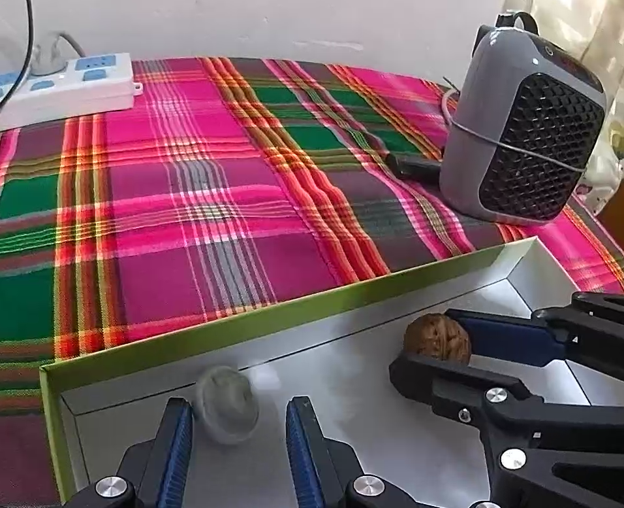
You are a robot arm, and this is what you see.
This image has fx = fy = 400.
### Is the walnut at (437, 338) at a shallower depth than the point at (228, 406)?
No

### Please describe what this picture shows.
Two robotic grippers reach into a green-rimmed white box holding a walnut and a pale rounded object, with a grey device and a white power strip on a colourful plaid cloth behind it.

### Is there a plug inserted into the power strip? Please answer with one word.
Yes

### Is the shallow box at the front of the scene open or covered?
The shallow box is open.

